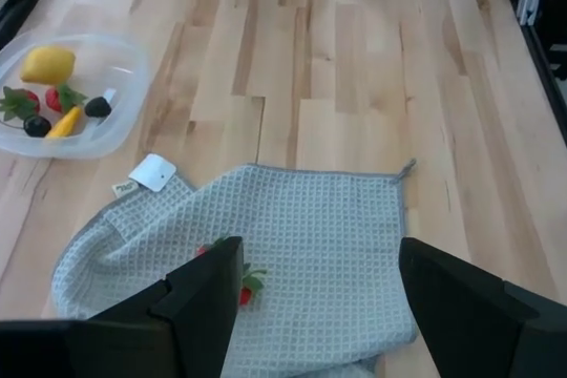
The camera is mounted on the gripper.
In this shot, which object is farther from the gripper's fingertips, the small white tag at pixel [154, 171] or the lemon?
the lemon
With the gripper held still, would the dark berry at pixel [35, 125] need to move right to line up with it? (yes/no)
yes
